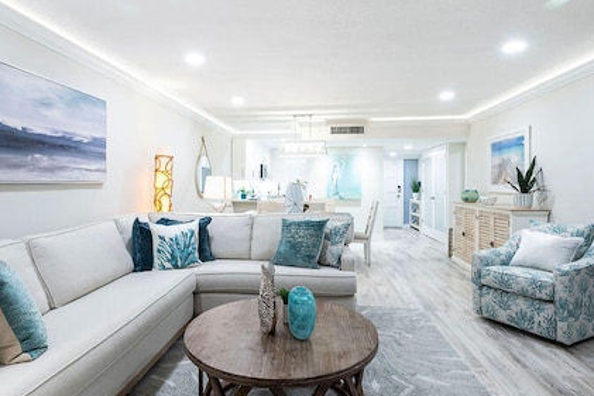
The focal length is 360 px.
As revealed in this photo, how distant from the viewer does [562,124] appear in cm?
392

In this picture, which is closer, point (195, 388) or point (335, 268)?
point (195, 388)

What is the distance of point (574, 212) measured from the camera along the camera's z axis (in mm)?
3762

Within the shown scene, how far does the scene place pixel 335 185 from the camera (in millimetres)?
8439

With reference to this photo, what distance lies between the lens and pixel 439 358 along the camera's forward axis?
8.85 feet

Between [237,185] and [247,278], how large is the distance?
3.59 m

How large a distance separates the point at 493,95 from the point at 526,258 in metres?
2.39

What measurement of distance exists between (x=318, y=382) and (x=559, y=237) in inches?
114

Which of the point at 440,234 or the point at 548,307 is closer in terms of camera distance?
the point at 548,307

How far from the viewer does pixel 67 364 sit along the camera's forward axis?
1523mm

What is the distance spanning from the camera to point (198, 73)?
3789 millimetres

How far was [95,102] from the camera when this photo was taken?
3227 millimetres

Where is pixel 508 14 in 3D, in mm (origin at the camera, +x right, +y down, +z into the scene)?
(1452, -1271, 2529)

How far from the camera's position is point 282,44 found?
3002mm

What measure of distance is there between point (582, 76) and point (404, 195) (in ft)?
24.3

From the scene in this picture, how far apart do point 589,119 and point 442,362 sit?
9.04ft

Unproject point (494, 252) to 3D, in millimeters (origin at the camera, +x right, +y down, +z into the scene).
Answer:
(1867, 516, 3548)

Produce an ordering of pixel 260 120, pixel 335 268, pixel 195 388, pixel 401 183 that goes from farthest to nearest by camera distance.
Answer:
pixel 401 183 → pixel 260 120 → pixel 335 268 → pixel 195 388

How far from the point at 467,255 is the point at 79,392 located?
198 inches

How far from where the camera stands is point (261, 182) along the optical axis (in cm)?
685

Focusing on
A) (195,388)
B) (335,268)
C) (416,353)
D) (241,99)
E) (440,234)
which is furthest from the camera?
(440,234)

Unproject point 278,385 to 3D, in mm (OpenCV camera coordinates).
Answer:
(-78, 748, 1468)
